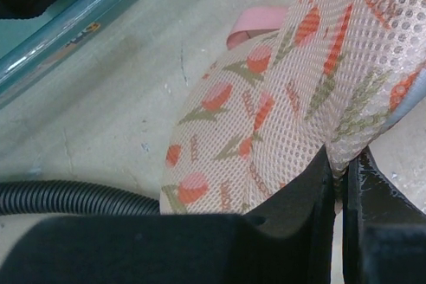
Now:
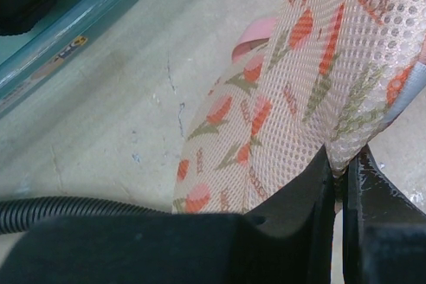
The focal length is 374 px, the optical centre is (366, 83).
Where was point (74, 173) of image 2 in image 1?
[85, 158]
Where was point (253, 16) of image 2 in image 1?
[271, 9]
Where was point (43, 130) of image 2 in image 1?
[56, 112]
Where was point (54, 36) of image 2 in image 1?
[61, 27]
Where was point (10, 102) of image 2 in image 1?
[23, 85]
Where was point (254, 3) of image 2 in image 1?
out of view
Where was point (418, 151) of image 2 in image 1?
out of view
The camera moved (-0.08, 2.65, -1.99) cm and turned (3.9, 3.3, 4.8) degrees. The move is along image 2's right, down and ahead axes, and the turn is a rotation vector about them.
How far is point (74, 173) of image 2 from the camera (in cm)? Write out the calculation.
Same point in image 1: (85, 158)
Lens distortion: too large to triangulate
Depth by eye: about 30.0 cm
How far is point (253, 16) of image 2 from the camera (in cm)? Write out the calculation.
Same point in image 1: (271, 9)
Lens distortion: small
With the camera's turn undone = (271, 9) rotated by (-3.9, -3.3, -4.8) degrees = (244, 43)
Shift in y = 43 - 16 = 27 px
Pixels from centre = 43 - 83 = -40 px
Depth = (focal length * move down - pixels from centre * move ahead) / shift = (374 * 2.65 - (-40) * (-1.99)) / 27 = (991.1 - 79.6) / 27 = 911.5 / 27 = 33.8 cm
